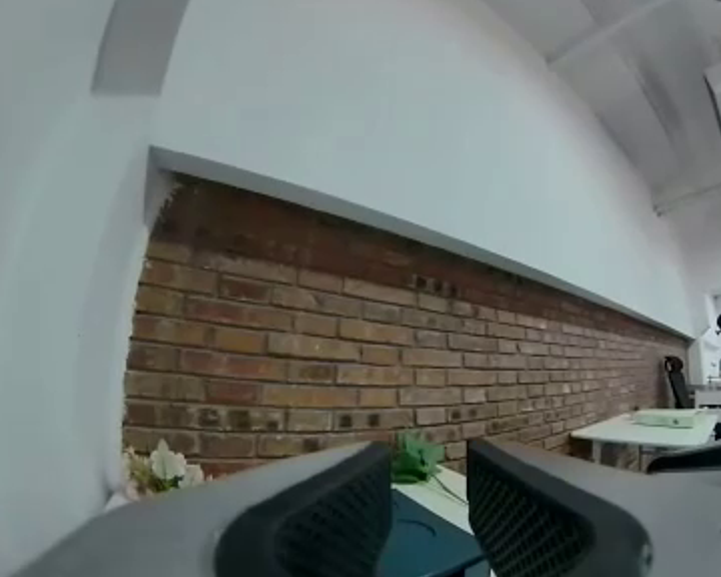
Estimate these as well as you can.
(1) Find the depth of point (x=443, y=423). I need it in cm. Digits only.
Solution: 84.7
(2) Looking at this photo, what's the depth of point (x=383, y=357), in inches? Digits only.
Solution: 32.2
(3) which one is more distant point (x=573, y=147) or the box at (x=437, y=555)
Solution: point (x=573, y=147)
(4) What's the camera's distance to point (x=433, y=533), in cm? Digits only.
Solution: 32.9
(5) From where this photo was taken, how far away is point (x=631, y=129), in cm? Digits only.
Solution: 192.4
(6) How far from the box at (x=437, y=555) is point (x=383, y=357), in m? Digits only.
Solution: 0.555
